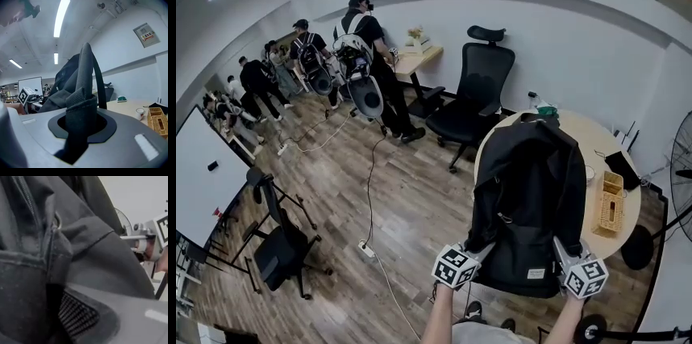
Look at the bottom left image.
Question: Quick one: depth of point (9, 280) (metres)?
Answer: 0.059 metres.

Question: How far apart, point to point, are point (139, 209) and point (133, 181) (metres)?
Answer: 0.430 metres.

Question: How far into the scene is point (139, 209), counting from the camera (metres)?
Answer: 1.413 metres.

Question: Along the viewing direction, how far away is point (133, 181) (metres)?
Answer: 1.358 metres.

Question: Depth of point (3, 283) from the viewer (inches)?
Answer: 2.3 inches.

